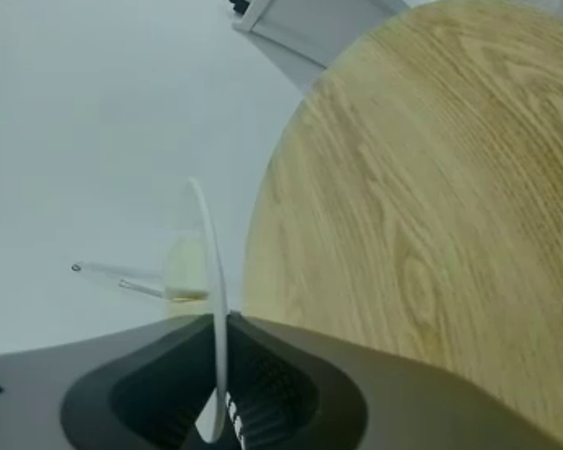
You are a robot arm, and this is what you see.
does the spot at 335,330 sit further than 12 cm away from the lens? Yep.
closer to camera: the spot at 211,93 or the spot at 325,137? The spot at 325,137.
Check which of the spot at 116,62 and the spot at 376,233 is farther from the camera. The spot at 116,62.
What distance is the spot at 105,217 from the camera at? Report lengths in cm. Around 65.0 cm.
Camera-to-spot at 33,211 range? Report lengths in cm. Around 53.6 cm.
